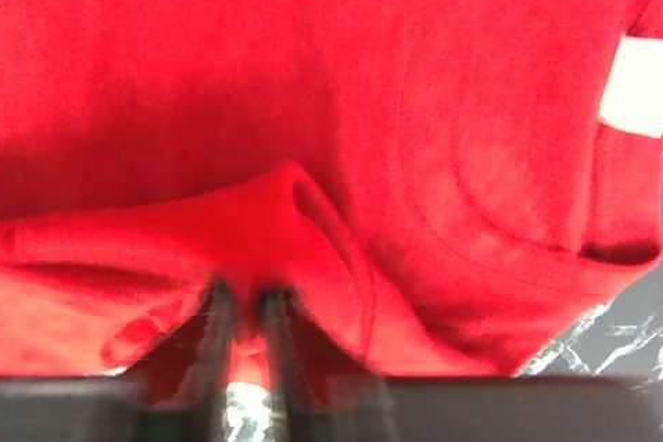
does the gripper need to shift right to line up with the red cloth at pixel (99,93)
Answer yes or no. no
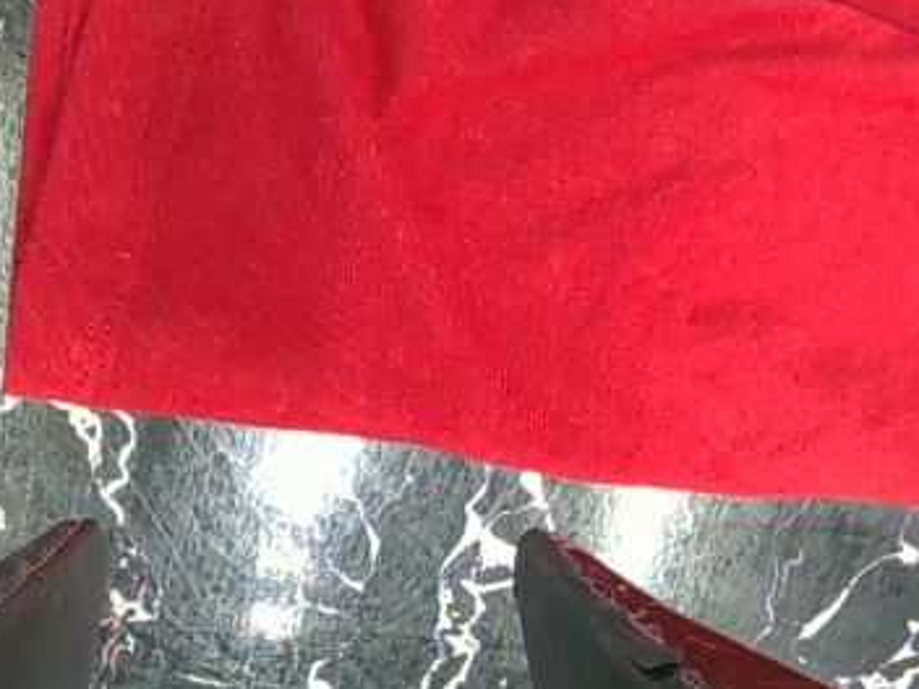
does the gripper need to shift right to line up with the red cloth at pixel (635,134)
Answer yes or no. yes
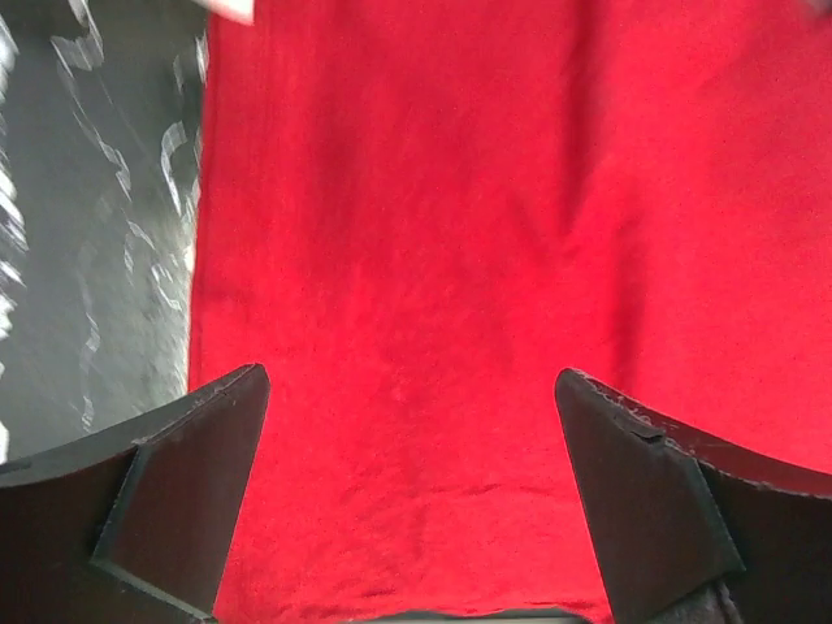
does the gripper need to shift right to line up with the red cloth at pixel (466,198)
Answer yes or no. yes
